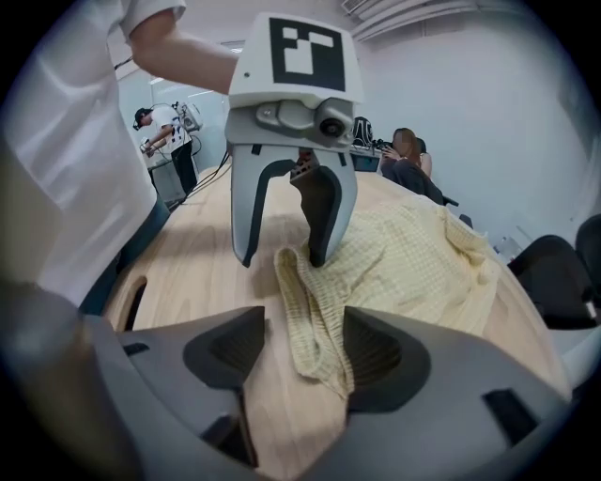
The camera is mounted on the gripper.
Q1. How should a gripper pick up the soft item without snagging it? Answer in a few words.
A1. Pinch a fold gently and lift slowly.

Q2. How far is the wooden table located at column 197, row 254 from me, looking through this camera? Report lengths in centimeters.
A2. The camera is 16.2 centimetres from the wooden table located at column 197, row 254.

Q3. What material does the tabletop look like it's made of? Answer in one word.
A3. Wood

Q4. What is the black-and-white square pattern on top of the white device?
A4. It is a printed fiducial marker, the kind cameras use for tracking.

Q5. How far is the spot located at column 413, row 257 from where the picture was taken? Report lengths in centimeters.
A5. Roughly 13.7 centimetres.

